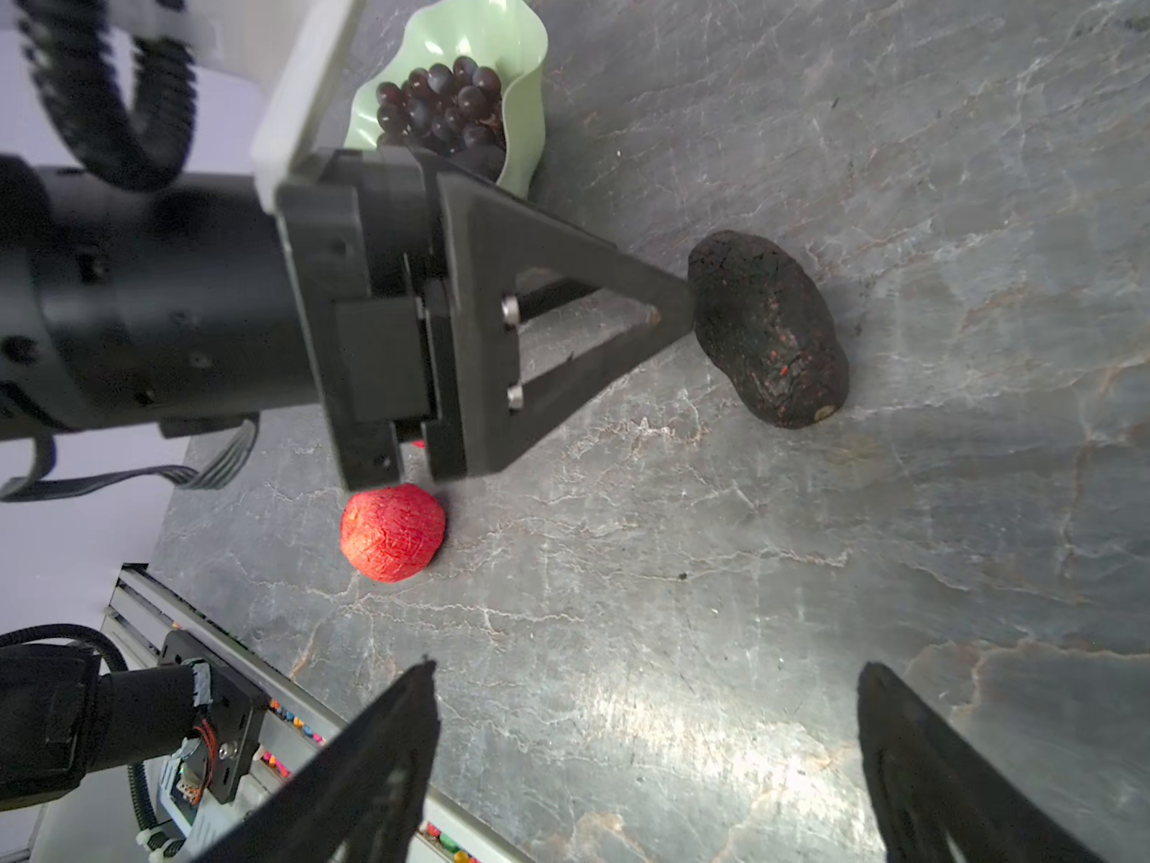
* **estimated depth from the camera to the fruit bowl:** 342 mm
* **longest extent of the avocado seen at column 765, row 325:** 85 mm
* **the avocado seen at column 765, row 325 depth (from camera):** 179 mm
